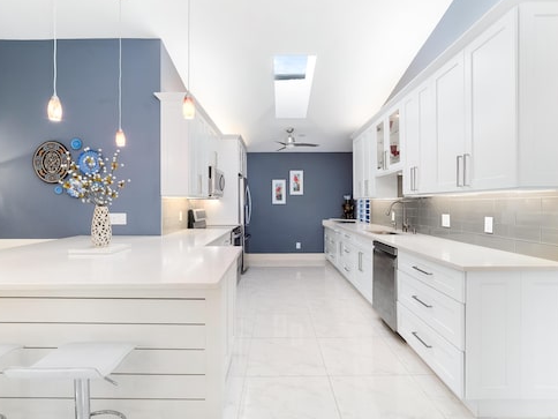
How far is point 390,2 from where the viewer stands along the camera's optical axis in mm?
3615

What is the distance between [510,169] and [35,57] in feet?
14.9

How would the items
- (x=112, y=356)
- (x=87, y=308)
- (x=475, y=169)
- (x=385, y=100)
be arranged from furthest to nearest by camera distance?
1. (x=385, y=100)
2. (x=475, y=169)
3. (x=87, y=308)
4. (x=112, y=356)

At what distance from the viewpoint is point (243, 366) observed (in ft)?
8.99

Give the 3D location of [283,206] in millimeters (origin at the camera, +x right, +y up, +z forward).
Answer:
(90, 79, 7703)

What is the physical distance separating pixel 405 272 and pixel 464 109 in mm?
1376

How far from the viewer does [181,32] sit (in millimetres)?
3810

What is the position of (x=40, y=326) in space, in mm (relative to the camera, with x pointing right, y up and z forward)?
(-1311, -641, 1947)

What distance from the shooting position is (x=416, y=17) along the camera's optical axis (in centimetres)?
387

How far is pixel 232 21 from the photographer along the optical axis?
12.4 feet

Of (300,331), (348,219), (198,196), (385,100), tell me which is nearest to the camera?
(300,331)

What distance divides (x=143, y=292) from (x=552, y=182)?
243 centimetres

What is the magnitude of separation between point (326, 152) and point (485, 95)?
5395mm

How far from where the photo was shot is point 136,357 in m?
1.95

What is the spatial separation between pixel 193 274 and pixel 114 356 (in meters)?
0.50

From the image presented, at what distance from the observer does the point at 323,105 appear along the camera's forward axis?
5730 mm

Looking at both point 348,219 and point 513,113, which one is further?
point 348,219

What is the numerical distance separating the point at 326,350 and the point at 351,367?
1.17 ft

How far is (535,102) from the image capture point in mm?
2066

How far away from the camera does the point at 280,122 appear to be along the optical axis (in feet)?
20.7

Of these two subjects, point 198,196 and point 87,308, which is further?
point 198,196

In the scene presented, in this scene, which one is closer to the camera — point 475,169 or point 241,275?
point 475,169

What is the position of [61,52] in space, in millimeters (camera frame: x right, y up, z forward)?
(-2322, 1677, 3729)
